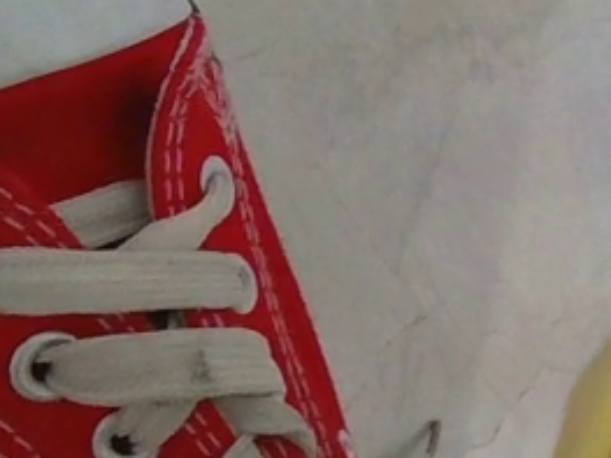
How far is pixel x=574, y=321 from where the picture was taken?
About 13.9 inches from the camera.

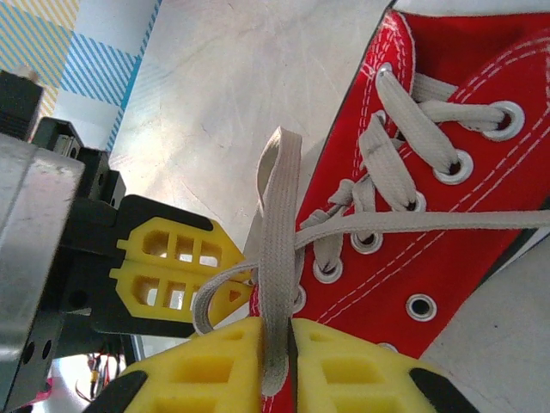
How far is the sneaker at x=447, y=224 from where the picture was taken?
About 3.5 inches from the camera.

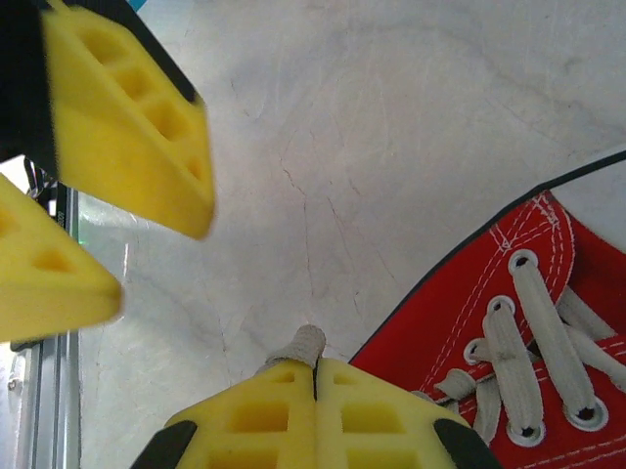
How far is pixel x=82, y=100 from where the picture was taken?
About 3.9 inches from the camera.

